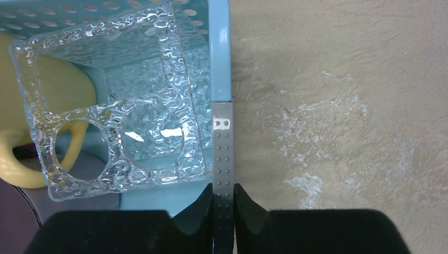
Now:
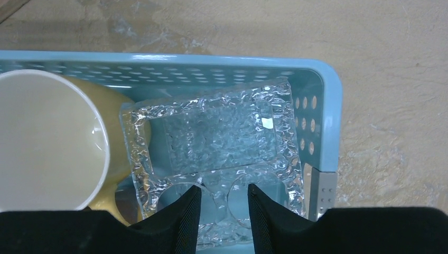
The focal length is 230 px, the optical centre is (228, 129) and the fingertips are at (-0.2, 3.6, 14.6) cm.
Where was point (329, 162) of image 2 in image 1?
[220, 88]
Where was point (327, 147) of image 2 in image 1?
[216, 69]
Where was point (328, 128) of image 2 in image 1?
[218, 44]
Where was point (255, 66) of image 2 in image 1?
out of view
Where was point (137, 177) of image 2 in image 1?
[32, 113]
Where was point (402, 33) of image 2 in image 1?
out of view
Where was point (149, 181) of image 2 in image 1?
[44, 118]
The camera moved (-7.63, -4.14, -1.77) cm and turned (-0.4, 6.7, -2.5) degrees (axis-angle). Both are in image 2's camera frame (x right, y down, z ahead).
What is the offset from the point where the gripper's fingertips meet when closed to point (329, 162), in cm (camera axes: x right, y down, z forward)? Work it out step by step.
In image 1: (220, 88)
Lens distortion: small
With the camera's turn undone = (220, 88) rotated by (0.4, -6.7, 2.5) degrees = (195, 85)
Shift in x = 195 - 329 = -134 px
Pixels from centre = 195 - 228 = -33 px
Depth = (focal length · move right - pixels from centre · move ahead) / shift = (230 · (-7.63) - (-33) · (-1.77)) / (-134) = (-1754.9 - 58.41) / (-134) = -1813.31 / (-134) = 13.5 cm
Right of the camera = (x - centre x) · depth / focal length = (329 - 228) · 13.5 / 230 = 5.9 cm
Down from the camera = (y - centre y) · depth / focal length = (162 - 129) · 13.5 / 230 = 1.9 cm
From the fingertips = (right, down, depth) - fingertips = (5.9, 1.9, 13.5) - (-0.2, 3.6, 14.6) = (6.1, -1.7, -1.1) cm
Between the fingers? no
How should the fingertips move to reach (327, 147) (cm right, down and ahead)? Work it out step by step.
In image 1: (216, 69)
Lens distortion: small
With the camera's turn undone = (216, 69) rotated by (0.4, -6.7, 2.5) degrees = (191, 65)
Shift in x = 191 - 327 = -136 px
Pixels from centre = 191 - 228 = -37 px
Depth = (focal length · move right - pixels from centre · move ahead) / shift = (230 · (-7.63) - (-37) · (-1.77)) / (-136) = (-1754.9 - 65.49) / (-136) = -1820.39 / (-136) = 13.4 cm
Right of the camera = (x - centre x) · depth / focal length = (327 - 228) · 13.4 / 230 = 5.8 cm
Down from the camera = (y - centre y) · depth / focal length = (147 - 129) · 13.4 / 230 = 1.0 cm
From the fingertips = (right, down, depth) - fingertips = (5.8, 1.0, 13.4) - (-0.2, 3.6, 14.6) = (6.0, -2.6, -1.2) cm
Between the fingers? no
